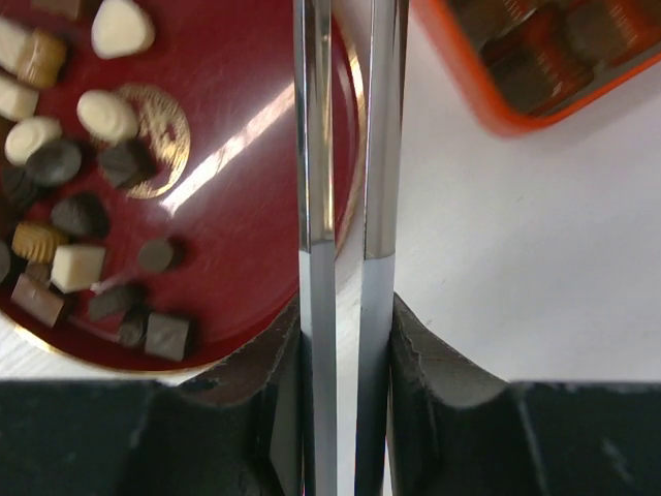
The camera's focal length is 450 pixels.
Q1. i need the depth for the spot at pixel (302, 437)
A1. Around 4.2 inches.

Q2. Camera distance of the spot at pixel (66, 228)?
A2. Close to 11.7 inches.

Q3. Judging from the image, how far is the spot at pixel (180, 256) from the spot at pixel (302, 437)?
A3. That's roughly 8.3 inches.

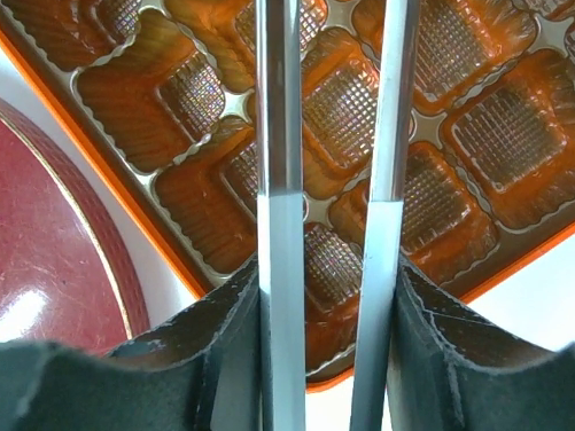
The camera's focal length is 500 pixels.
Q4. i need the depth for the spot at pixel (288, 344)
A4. Around 4.3 inches.

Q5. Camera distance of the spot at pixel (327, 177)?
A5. Close to 7.4 inches.

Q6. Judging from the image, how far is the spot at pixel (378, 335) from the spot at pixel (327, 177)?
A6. That's roughly 3.4 inches.

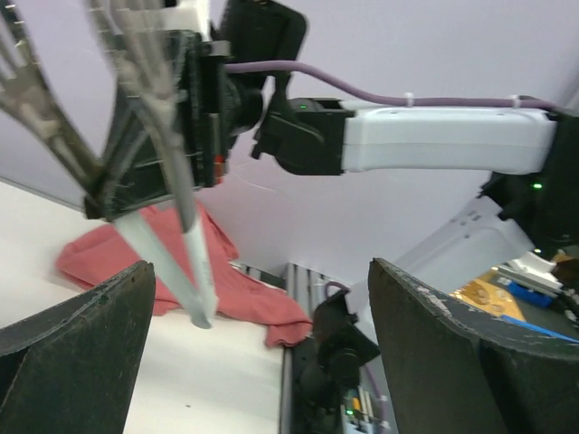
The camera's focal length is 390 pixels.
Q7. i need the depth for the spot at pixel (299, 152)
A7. Around 13.5 inches.

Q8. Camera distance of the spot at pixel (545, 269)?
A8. Close to 49.7 inches.

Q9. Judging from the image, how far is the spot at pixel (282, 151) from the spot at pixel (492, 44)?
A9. That's roughly 19.4 inches.

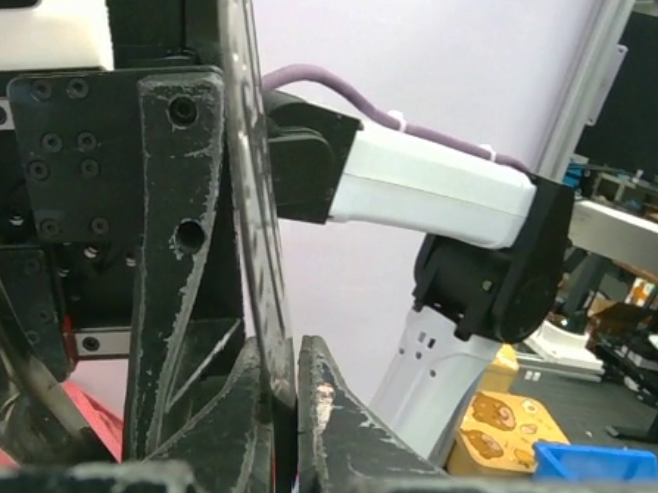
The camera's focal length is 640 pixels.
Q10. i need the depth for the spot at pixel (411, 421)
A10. Around 19.5 inches.

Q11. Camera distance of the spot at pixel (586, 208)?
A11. Close to 41.6 inches.

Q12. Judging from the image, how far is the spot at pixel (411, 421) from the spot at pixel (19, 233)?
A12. That's roughly 14.5 inches.

